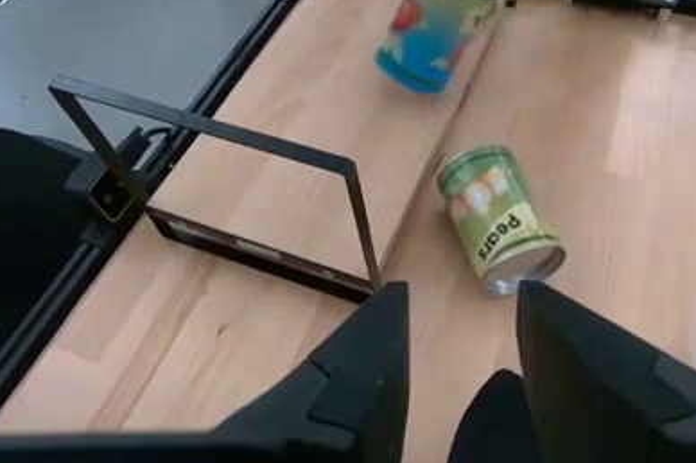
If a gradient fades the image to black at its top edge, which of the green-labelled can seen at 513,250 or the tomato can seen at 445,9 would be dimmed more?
the tomato can
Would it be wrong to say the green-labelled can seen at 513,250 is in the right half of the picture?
no
